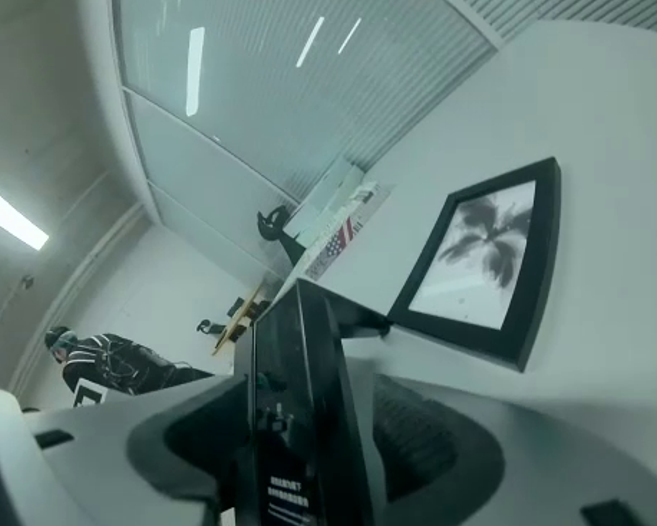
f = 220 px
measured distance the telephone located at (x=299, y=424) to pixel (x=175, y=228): 3.31 metres
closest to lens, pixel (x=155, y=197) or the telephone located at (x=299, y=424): the telephone located at (x=299, y=424)
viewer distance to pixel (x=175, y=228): 2.58 metres
